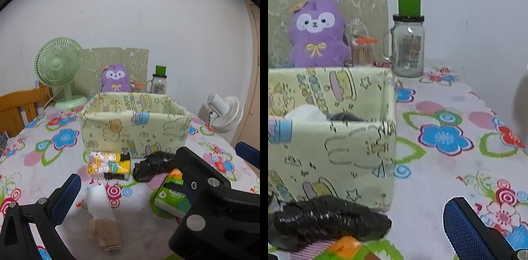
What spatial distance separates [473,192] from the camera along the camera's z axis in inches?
11.07

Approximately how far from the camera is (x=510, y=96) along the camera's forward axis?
0.830 meters

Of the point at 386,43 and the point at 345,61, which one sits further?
the point at 386,43

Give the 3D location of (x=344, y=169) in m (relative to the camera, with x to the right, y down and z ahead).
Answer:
(-0.044, 0.034, 0.219)

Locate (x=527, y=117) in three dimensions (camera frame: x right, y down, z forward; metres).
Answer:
(0.473, -0.041, 0.882)

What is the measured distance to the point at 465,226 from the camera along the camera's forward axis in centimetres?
9.7

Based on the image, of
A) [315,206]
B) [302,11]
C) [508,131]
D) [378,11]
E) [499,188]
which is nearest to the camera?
[315,206]

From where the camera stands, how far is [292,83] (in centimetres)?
32.5

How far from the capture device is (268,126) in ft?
0.637

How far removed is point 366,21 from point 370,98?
39.7 centimetres

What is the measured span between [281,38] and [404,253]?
2.069ft

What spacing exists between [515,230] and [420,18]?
45.5 centimetres

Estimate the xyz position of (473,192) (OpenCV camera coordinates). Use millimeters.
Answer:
(85, 68, 281)

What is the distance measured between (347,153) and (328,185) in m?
0.040

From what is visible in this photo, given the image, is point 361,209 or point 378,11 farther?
point 378,11

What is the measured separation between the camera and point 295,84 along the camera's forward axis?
32.6cm

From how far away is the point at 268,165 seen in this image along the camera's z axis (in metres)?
0.214

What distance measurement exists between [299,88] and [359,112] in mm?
85

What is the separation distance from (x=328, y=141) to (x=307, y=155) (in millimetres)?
25

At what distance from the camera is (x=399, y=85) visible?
0.547 metres

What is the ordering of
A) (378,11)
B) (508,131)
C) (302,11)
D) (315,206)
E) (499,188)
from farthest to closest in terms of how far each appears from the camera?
1. (378,11)
2. (302,11)
3. (508,131)
4. (499,188)
5. (315,206)

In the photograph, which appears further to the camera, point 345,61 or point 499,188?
point 345,61

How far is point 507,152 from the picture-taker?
13.82 inches
